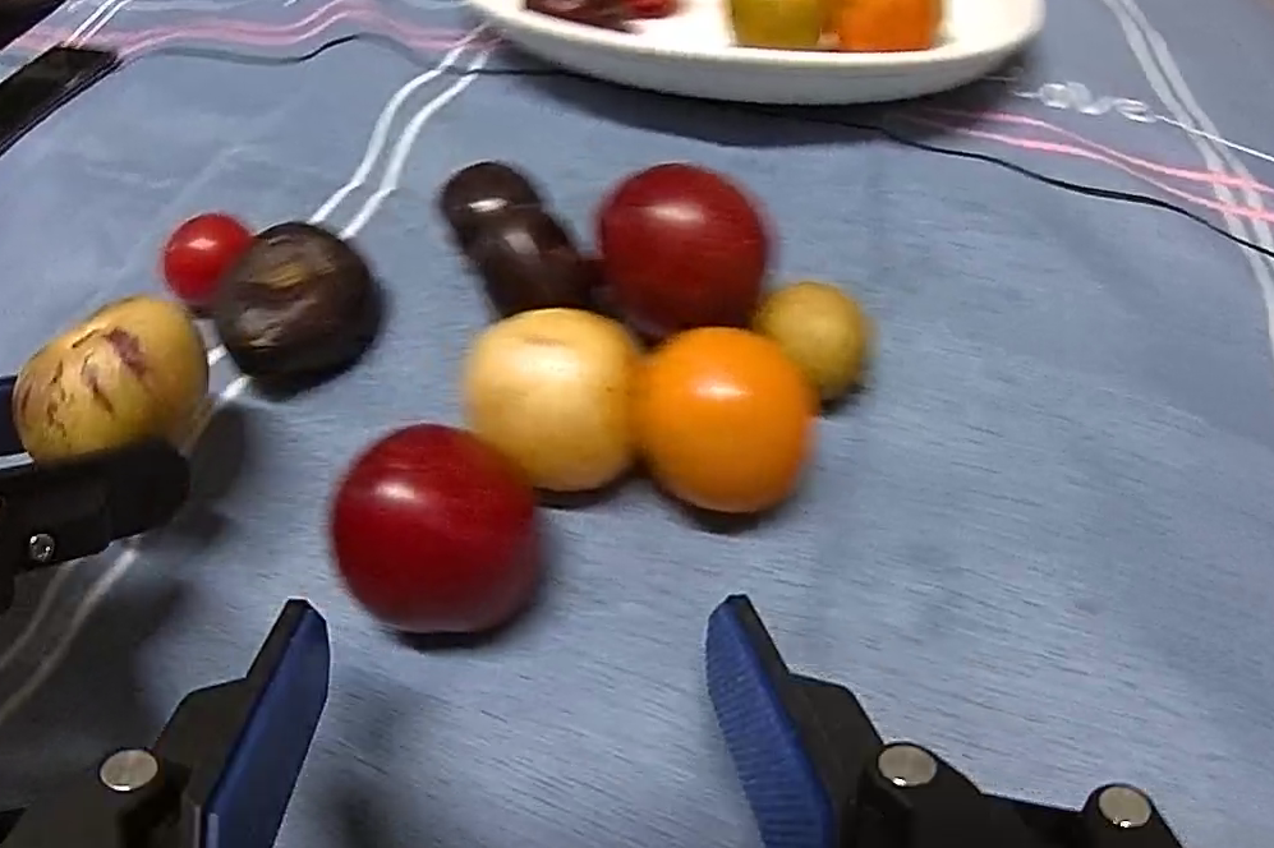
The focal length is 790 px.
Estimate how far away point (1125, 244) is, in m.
0.185
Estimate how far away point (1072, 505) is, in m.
0.142
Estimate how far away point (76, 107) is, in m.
0.345
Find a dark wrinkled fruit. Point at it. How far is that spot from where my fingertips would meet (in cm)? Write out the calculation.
Where the fingertips would meet: at (528, 631), depth ≈ 12.9 cm
Dark wrinkled fruit: at (294, 310), depth ≈ 18.5 cm
Forward = object depth − fingertip depth = 18.5 − 12.9 = 5.6 cm
Right of the fingertips ≈ -5.6 cm
Down from the fingertips ≈ -6.2 cm
Distance = √(forward² + right² + down²) = √(5.6² + (-5.6)² + (-6.2)²) = 10.1 cm
